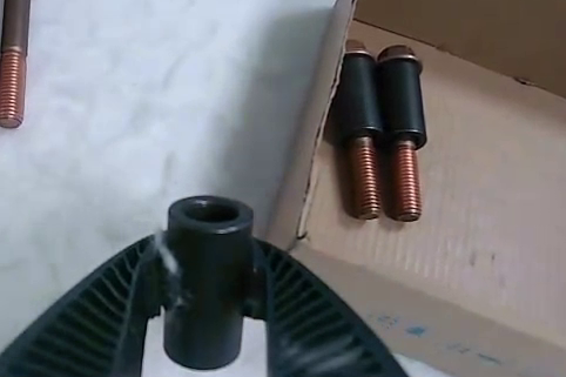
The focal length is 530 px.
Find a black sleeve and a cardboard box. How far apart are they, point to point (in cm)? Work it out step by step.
Black sleeve: pixel (208, 293), depth ≈ 11.9 cm
Cardboard box: pixel (498, 239), depth ≈ 21.4 cm
Gap in the image plane ≈ 11.3 cm
Depth gap = 21.4 - 11.9 = 9.5 cm
Total distance = √(gap in the image plane² + depth gap²) = √(11.3² + 9.5²) = 14.8 cm
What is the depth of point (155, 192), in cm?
19.6
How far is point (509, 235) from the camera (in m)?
0.215
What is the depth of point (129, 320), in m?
0.102
